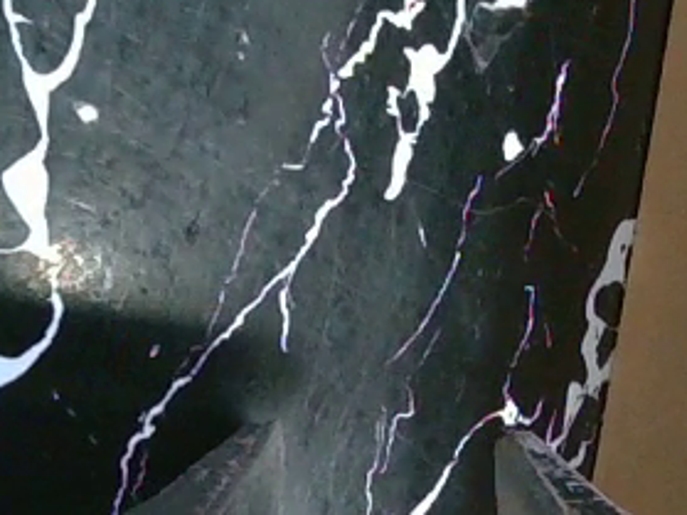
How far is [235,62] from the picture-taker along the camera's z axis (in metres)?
0.135

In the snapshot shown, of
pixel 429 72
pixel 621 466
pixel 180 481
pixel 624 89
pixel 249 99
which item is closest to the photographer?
pixel 180 481

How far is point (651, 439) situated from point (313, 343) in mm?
113

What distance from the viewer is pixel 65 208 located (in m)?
0.120

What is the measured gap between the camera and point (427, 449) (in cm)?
18.4

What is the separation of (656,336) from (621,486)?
39 millimetres

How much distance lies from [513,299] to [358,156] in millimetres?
58

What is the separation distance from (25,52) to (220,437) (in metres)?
0.062

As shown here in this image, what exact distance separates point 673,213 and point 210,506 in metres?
0.153

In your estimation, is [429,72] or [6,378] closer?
[6,378]

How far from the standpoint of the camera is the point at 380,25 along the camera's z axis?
0.504 feet

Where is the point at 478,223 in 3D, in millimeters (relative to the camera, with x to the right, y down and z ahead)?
(26, -6, 182)

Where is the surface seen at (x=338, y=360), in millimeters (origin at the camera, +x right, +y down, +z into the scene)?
(-1, 18, 161)

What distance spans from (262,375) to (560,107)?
0.288 feet

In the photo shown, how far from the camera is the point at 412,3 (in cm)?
15.8

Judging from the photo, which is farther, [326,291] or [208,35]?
[326,291]

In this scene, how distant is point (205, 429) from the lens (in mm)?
143

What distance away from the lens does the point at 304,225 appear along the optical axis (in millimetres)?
150

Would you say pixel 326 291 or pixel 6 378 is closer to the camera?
pixel 6 378

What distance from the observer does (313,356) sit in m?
0.157

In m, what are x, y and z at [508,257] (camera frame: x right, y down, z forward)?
(0.033, 0.000, 0.192)

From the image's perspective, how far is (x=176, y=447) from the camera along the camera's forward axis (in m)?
0.139

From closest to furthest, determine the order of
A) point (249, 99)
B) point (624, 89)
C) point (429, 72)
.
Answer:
point (249, 99)
point (429, 72)
point (624, 89)
